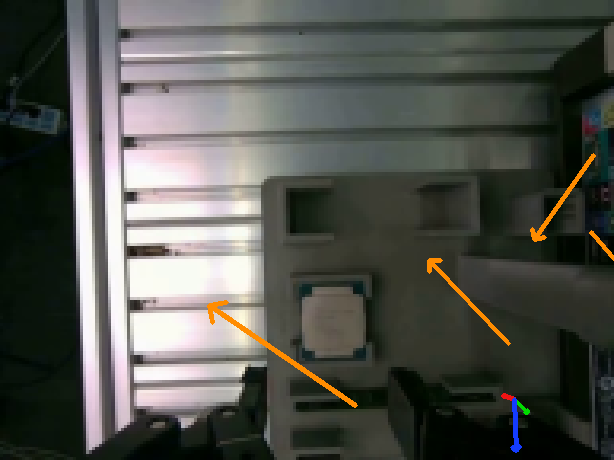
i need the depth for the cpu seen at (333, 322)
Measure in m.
0.259
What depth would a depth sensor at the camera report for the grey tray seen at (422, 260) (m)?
0.276
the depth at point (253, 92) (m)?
0.278
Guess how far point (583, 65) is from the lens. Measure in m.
0.245
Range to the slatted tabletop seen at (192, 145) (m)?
0.278
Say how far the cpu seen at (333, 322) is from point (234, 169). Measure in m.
0.130
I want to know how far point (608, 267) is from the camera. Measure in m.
0.147
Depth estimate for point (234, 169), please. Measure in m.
0.278
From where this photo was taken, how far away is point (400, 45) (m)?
0.281
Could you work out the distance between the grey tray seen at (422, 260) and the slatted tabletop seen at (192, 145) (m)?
0.188
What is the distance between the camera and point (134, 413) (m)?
0.279
